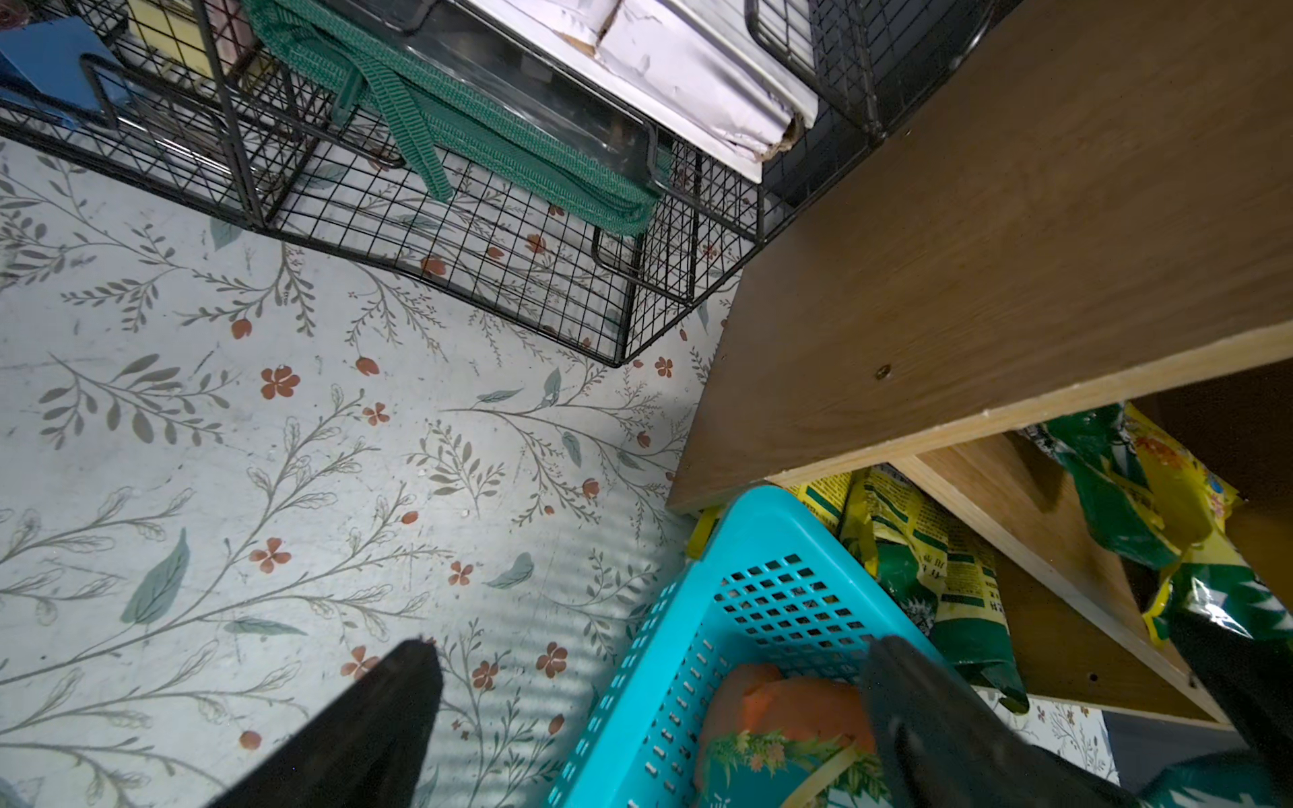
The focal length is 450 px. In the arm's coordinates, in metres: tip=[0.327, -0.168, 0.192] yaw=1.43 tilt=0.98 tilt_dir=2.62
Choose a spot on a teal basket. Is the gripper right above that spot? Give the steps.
Teal basket: at (778, 598)
Where the gripper would land: (481, 635)
Gap right in the picture ~ 0.156 m
Gap up in the picture ~ 0.017 m
Picture right, in the arm's axes = (cos(yaw), sin(yaw)) = (cos(1.43), sin(1.43)) = (0.140, 0.990)
Picture up, in the arm's axes = (-sin(yaw), cos(yaw)) = (-0.990, 0.140)
Move = gap right * picture right + gap up * picture up = 0.156 * (0.140, 0.990) + 0.017 * (-0.990, 0.140) = (0.005, 0.157) m
New position = tip + move = (0.327, -0.168) + (0.005, 0.157) = (0.332, -0.011) m
Distance to move = sqrt(0.005**2 + 0.157**2) = 0.157 m
Lined up (within 0.02 m)? 0.157 >= 0.02, so no
